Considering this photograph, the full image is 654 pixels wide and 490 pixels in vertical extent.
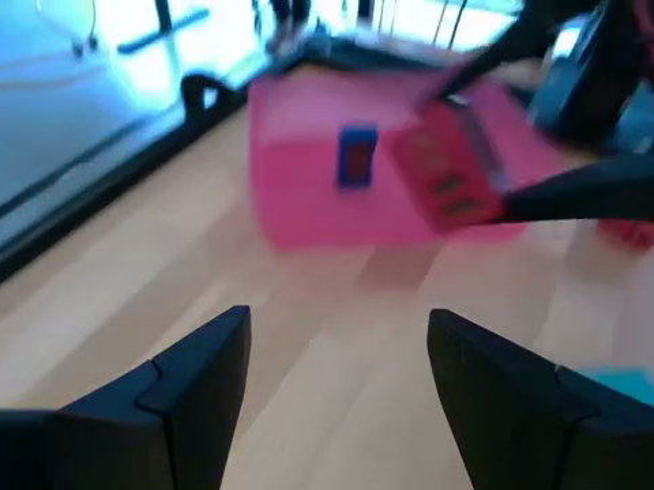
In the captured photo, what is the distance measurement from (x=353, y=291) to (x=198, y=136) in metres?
0.264

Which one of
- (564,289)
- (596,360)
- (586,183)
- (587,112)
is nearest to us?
(586,183)

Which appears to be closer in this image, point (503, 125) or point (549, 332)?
point (549, 332)

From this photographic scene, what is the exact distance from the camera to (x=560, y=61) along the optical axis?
55.2 centimetres

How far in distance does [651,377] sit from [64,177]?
194.7 cm

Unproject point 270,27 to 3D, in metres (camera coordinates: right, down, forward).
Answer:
(-0.352, -1.338, 2.703)

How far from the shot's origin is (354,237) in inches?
15.05

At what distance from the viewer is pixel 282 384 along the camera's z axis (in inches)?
11.71

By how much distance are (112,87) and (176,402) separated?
101.12 inches

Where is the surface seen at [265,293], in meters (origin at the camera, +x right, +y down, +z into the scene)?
(-0.050, 0.039, 0.349)

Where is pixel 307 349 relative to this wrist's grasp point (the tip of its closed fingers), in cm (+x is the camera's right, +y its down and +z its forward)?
(-1.7, 5.5, 20.8)

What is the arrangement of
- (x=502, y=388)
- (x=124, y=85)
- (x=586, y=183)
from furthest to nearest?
1. (x=124, y=85)
2. (x=586, y=183)
3. (x=502, y=388)

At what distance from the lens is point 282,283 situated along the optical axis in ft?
1.170

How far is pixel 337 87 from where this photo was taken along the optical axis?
0.466 metres

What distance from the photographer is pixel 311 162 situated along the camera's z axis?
468 mm

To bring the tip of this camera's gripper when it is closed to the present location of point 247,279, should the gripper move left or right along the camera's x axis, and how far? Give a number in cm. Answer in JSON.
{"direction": "left", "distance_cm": 6.8}

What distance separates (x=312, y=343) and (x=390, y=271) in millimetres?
95

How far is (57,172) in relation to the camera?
1.750 meters

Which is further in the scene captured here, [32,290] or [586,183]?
[32,290]

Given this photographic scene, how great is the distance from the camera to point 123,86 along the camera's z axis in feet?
7.347

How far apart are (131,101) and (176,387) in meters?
2.414

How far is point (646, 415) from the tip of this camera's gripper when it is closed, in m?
0.063

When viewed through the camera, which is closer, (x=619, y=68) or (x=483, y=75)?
(x=483, y=75)

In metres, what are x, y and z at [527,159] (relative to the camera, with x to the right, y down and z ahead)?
(0.179, -0.076, 0.407)

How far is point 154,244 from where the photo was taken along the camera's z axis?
0.379 m

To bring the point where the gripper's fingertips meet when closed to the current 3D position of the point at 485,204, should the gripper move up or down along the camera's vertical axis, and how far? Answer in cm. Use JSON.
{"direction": "up", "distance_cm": 3.5}

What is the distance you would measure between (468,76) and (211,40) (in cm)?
286.5
